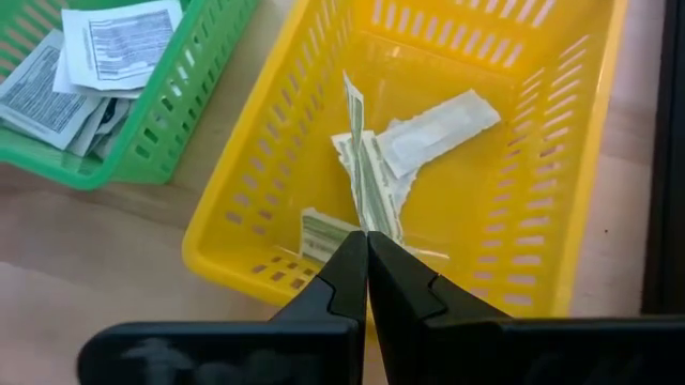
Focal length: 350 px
Question: What is the depth value of the thin green-and-white packet at (363, 160)?
Answer: Along the camera's viewing axis, the thin green-and-white packet at (363, 160) is 0.158 meters out.

Question: distance from camera to the yellow bin at (230, 262)?
Answer: The yellow bin at (230, 262) is at a depth of 0.111 meters.

Question: Work out how far the spot at (475, 266) is from the camera's viewpoint.
Answer: The depth of the spot at (475, 266) is 0.153 meters.

Question: How much extra distance from the camera does the spot at (630, 222) have compared with the spot at (145, 180)?
Answer: The extra depth of the spot at (630, 222) over the spot at (145, 180) is 0.023 meters.

